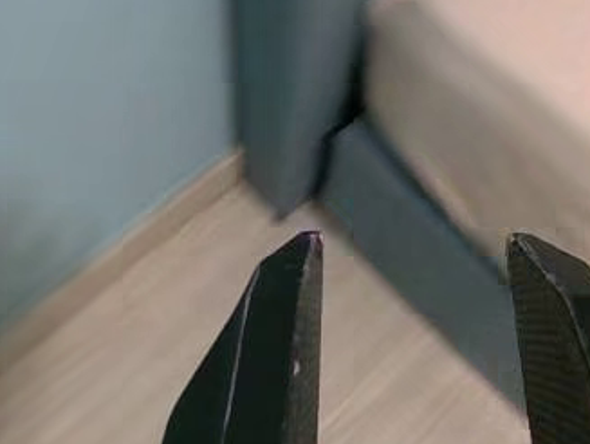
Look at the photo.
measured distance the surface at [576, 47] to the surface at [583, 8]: 4.0 cm
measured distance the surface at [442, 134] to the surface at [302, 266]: 50.0 cm
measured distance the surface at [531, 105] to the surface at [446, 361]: 42.5 cm
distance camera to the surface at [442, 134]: 57.6 cm
